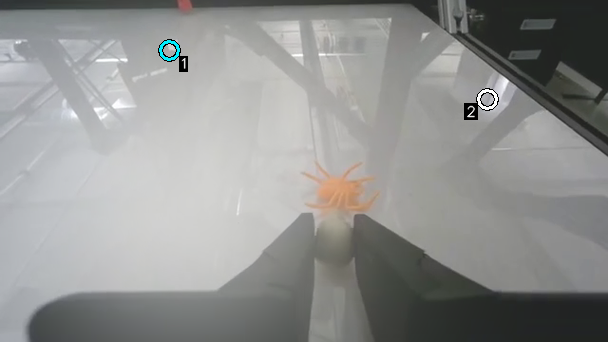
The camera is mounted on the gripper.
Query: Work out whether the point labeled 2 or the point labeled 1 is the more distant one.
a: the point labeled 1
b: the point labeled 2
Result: a
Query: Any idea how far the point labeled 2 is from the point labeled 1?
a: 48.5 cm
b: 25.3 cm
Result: b
